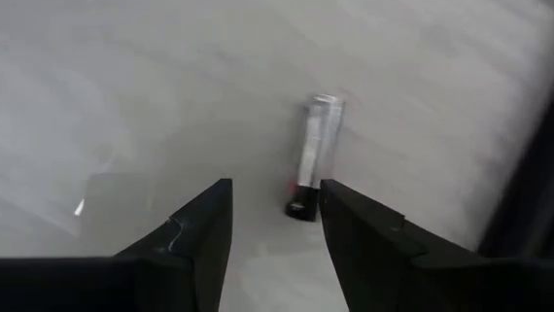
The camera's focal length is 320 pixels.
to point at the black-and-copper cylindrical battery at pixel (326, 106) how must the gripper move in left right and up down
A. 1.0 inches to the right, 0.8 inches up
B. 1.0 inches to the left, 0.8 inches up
A. 1.0 inches to the right, 0.8 inches up
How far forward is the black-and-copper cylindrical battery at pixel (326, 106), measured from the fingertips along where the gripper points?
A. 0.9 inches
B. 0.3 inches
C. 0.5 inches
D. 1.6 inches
D. 1.6 inches
